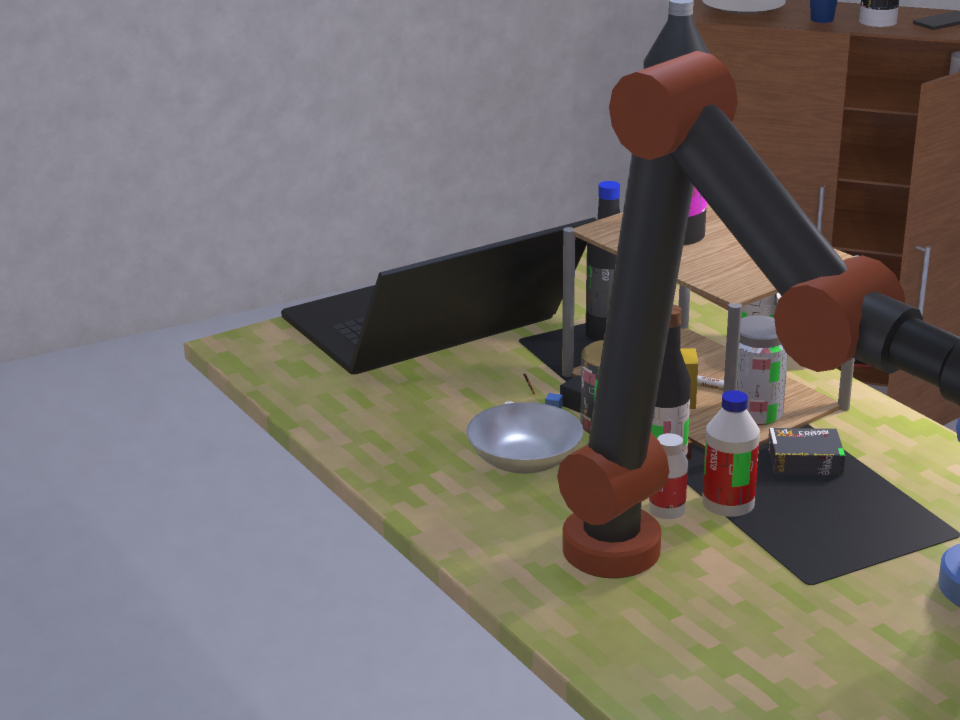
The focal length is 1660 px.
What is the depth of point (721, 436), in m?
1.939
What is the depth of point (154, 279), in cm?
453.5
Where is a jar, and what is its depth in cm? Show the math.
Location: (762, 369)
Opposite edges: (738, 369), (786, 372)
Size in the image = sqrt((786 - 738)^2 + (372 - 369)^2) = 48 px
Real size: about 6.2 cm
Depth = focal length * real size / size in the image = 1660 * 6.2 / 48 = 214.4 cm
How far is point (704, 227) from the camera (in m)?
2.176
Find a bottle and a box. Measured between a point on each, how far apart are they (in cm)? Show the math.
Bottle: pixel (731, 458), depth: about 194.4 cm
Box: pixel (806, 451), depth: about 205.6 cm
Offset across the image: about 11.0 cm
Depth offset = 205.6 - 194.4 = 11.2 cm
Straight-line distance = sqrt(offset across the image^2 + depth offset^2) = sqrt(11.0^2 + 11.2^2) = 15.7 cm
